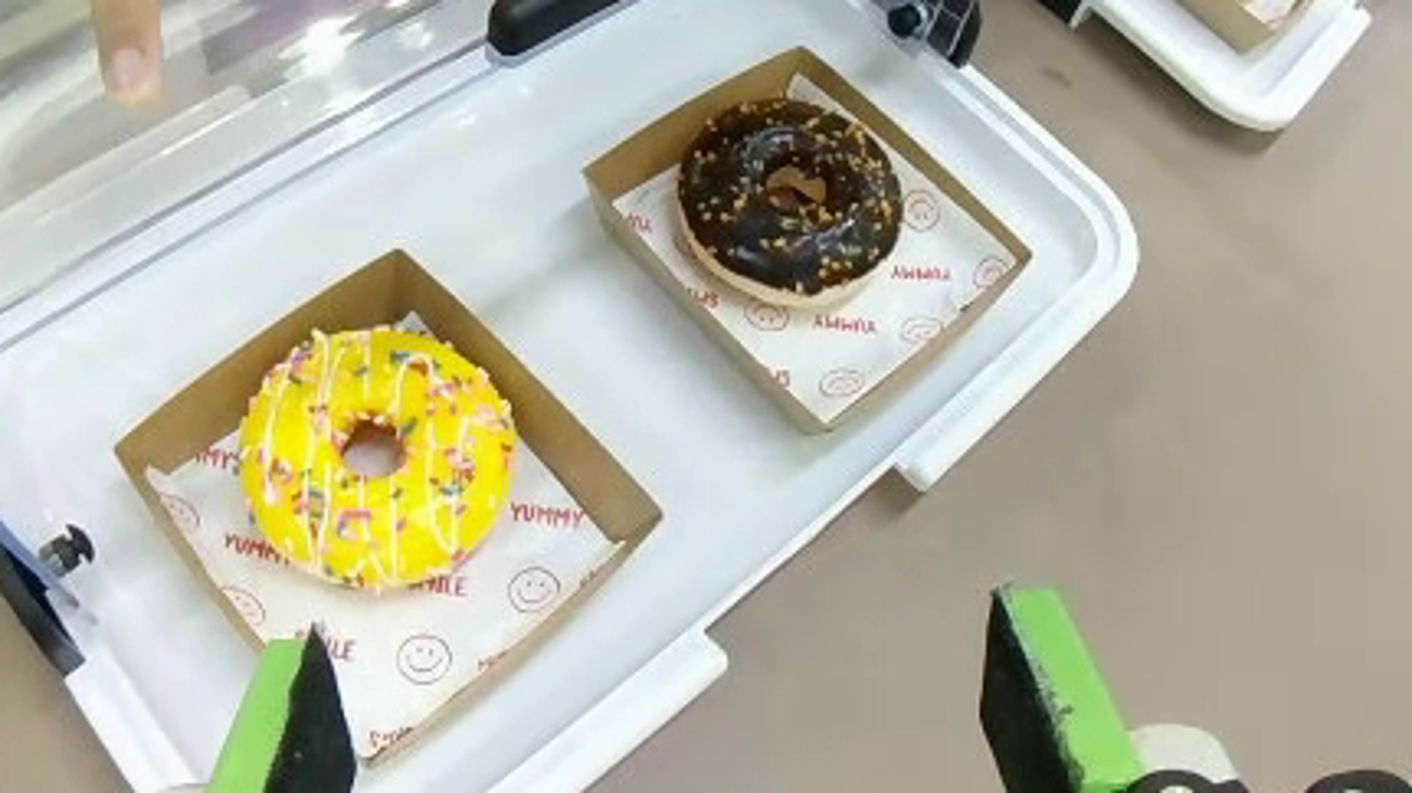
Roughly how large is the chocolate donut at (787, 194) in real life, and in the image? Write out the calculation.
Real span ≈ 9.2 cm
Edge pixels: (679, 203), (899, 203)
Span in pixels = 899 - 679 = 220 px
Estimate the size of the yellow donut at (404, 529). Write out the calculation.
Real span ≈ 9.2 cm
Edge pixels: (244, 458), (512, 458)
Span in pixels = 512 - 244 = 268 px
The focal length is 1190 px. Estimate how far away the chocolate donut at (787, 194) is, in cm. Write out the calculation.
Distance = focal length · real span / span in pixels = 1190 · 9.2 / 220 = 49.8 cm
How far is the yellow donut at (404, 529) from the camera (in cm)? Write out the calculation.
Distance = focal length · real span / span in pixels = 1190 · 9.2 / 268 = 40.9 cm
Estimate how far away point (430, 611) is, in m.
0.394
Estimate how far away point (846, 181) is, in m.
0.481
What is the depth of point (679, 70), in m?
0.539
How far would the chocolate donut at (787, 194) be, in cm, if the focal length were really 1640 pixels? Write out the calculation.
Distance = focal length · real span / span in pixels = 1640 · 9.2 / 220 = 68.6 cm
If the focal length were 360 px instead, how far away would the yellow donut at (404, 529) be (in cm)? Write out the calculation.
Distance = focal length · real span / span in pixels = 360 · 9.2 / 268 = 12.4 cm
